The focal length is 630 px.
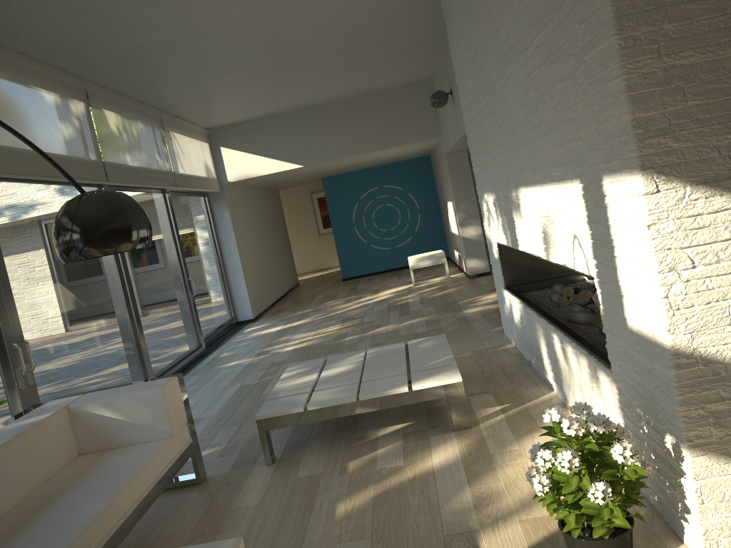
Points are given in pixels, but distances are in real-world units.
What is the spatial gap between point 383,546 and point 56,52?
4471 millimetres

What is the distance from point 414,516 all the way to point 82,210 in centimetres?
187

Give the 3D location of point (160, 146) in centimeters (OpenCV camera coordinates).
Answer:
(-243, -141, 750)

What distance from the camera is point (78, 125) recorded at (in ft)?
18.3

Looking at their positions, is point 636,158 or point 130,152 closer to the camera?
point 636,158

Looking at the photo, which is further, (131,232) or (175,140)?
(175,140)

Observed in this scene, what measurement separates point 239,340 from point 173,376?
4853 mm

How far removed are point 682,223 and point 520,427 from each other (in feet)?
6.10

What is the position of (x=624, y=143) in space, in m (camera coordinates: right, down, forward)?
(0.82, -0.39, 2.00)

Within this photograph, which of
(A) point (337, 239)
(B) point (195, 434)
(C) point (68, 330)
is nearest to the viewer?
(B) point (195, 434)

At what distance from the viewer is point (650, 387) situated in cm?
220

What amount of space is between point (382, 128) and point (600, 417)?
7.97 metres

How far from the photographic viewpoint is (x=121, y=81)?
6.14 m

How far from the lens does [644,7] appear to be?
1893 millimetres

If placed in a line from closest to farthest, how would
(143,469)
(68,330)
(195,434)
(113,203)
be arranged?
(113,203)
(143,469)
(195,434)
(68,330)

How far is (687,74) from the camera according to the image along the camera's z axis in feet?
6.26

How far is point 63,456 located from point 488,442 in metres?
2.22

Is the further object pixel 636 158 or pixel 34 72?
pixel 34 72

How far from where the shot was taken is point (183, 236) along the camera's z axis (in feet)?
27.6

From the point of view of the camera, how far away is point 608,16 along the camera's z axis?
6.33ft

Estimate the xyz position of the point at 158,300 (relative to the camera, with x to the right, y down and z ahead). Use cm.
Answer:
(-227, 37, 692)

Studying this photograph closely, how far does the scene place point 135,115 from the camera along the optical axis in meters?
6.93

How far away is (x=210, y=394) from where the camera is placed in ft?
18.9
